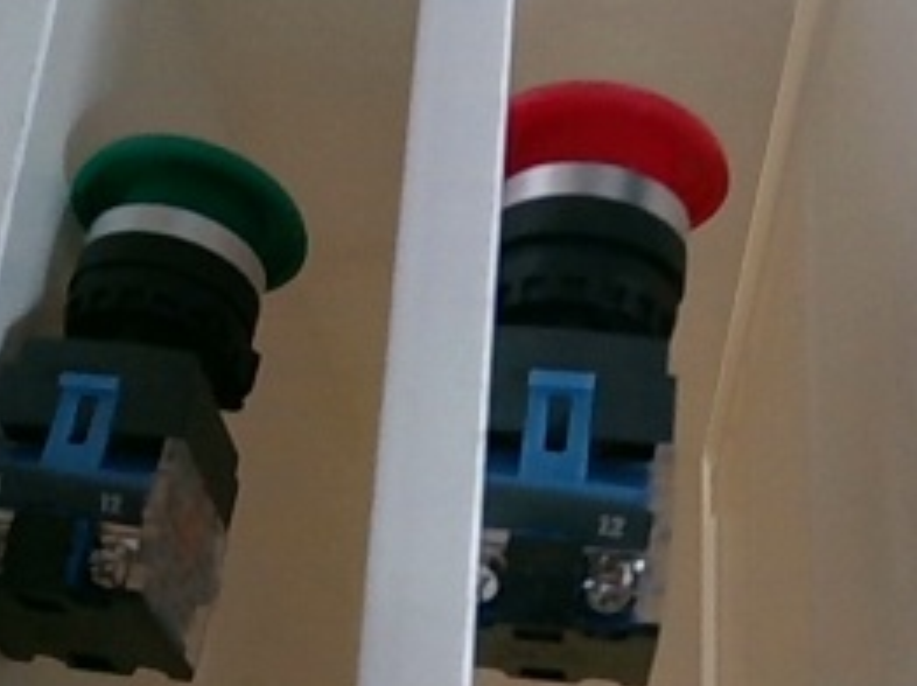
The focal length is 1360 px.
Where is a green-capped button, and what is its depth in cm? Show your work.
Location: (180, 173)
Edges: (90, 165), (305, 238)
Size in the image = √((305 − 90)² + (238 − 165)²) = 227 px
Actual size ≈ 3.4 cm
Distance = focal length × actual size ÷ size in the image = 1360 × 3.4 ÷ 227 = 20.4 cm
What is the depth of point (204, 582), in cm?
20.0
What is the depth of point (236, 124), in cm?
27.4
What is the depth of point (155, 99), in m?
0.234
